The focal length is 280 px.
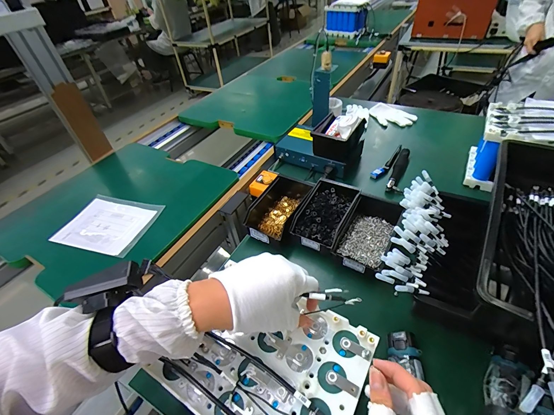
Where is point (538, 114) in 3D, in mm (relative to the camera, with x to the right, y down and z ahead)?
(619, -220, 651)

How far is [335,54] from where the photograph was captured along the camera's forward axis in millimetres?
1581

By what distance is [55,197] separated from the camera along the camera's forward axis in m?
0.764

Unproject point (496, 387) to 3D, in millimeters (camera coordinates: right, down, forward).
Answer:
(309, 253, 387)

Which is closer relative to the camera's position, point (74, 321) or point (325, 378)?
point (74, 321)

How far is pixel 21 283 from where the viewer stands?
0.706 meters

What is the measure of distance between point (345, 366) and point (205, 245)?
0.472 metres

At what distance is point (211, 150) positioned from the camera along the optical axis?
1984 millimetres

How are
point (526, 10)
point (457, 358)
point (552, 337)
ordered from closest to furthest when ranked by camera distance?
1. point (552, 337)
2. point (457, 358)
3. point (526, 10)

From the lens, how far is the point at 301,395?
30.0 centimetres

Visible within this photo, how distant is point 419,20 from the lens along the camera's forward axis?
1637 millimetres

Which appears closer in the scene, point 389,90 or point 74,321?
point 74,321

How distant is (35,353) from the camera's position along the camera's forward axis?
0.850 ft

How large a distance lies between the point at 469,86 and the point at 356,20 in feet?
3.284

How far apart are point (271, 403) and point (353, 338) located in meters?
0.123

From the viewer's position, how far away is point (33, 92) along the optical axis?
6.840 feet

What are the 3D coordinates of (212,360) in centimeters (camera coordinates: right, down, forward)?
(-8.0, 19.1, 34.2)

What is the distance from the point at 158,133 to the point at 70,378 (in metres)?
0.934

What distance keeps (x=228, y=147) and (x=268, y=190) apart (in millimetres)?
1490

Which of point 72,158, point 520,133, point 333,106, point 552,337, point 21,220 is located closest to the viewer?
point 552,337

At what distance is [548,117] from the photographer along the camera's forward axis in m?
0.638

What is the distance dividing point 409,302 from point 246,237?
36.7 centimetres

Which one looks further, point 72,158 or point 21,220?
point 72,158
